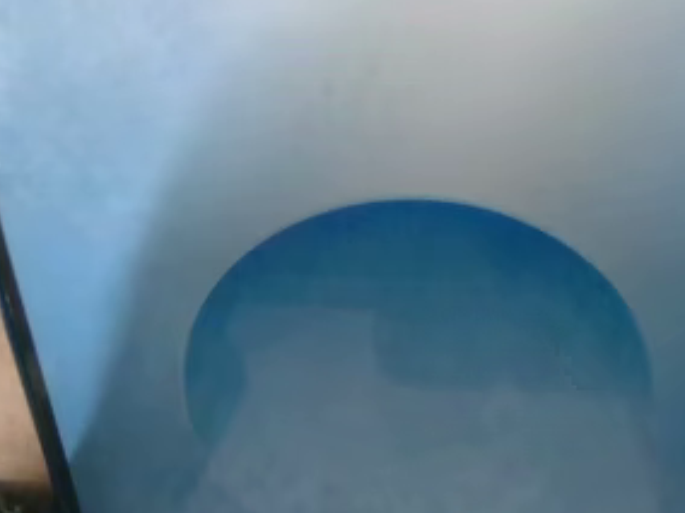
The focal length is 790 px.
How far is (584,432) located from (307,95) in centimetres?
4.0

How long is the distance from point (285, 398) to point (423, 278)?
0.018m

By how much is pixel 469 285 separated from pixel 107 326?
1.26 inches

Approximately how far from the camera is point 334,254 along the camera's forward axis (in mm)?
66

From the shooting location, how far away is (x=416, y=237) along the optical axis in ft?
0.211

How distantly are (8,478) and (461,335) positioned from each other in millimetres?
425

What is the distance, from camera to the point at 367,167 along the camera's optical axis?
6.2 cm

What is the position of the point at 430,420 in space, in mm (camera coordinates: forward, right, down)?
(72, 8, 15)

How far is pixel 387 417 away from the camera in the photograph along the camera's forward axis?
0.073m

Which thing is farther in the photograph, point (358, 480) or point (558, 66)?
point (358, 480)

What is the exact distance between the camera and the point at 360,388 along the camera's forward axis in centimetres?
7.1

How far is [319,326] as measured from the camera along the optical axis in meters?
0.069

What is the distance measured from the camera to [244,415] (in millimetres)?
74

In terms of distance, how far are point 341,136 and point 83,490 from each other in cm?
4.6

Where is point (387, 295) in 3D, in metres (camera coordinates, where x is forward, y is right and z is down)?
(0.067, 0.004, 0.003)

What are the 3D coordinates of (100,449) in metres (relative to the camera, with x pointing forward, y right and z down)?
(0.078, -0.023, 0.019)

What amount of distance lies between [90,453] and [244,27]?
0.045 m

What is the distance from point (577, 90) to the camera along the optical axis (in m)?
0.057

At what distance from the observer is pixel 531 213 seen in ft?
0.203
